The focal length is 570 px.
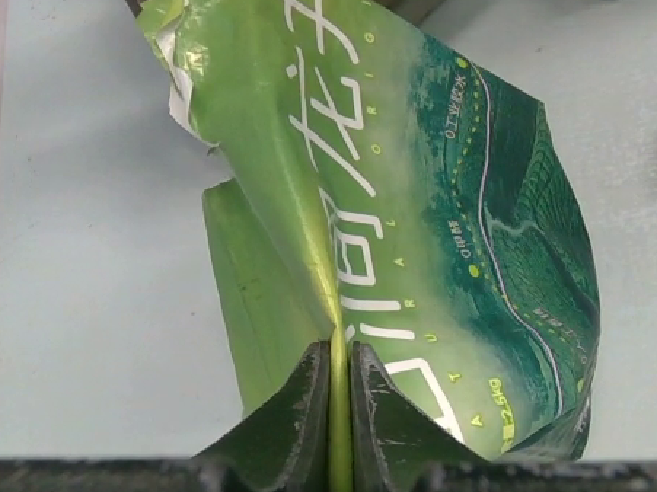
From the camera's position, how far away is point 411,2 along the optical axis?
0.324 m

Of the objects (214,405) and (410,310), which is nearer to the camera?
(410,310)

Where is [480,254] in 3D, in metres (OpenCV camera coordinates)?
(0.055, 0.003, 0.203)

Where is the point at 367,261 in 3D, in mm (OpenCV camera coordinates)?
(12, 5, 176)

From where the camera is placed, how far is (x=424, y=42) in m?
0.219

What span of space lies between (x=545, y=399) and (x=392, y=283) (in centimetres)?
5.9

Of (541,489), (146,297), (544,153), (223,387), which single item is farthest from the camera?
(146,297)

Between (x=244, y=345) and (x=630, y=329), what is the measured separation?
0.665ft

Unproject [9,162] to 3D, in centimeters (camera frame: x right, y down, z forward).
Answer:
(-29.9, -7.8, 54.3)

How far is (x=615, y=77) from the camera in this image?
0.309m

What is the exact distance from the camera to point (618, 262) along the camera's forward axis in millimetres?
293

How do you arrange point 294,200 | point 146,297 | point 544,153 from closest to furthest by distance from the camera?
point 294,200 < point 544,153 < point 146,297

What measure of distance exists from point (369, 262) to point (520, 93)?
12.0 cm

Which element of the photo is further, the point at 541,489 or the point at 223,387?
the point at 223,387

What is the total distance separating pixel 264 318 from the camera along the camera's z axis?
0.190 meters

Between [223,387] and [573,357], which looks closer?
[573,357]

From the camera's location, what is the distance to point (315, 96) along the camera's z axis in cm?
18.2

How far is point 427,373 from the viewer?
0.160 m

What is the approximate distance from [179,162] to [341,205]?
296 mm

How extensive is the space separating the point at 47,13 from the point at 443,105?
1.607ft

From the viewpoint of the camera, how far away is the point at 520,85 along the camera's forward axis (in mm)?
333

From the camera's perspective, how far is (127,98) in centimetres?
48.4

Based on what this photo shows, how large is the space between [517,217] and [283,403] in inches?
6.24
